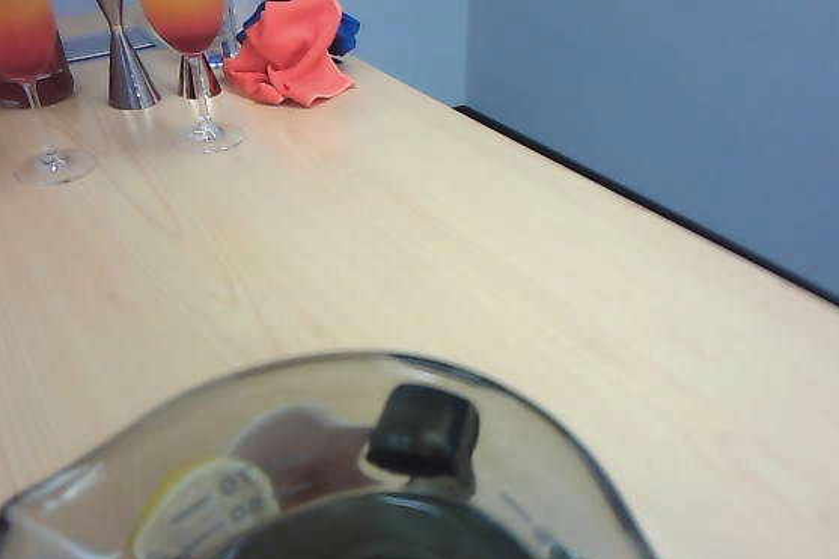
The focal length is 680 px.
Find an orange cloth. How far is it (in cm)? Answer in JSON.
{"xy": [289, 45], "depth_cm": 85.0}
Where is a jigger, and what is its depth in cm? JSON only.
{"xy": [131, 79], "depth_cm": 81.4}
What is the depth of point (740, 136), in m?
1.709
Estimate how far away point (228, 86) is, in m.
0.894
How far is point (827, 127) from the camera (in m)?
1.510
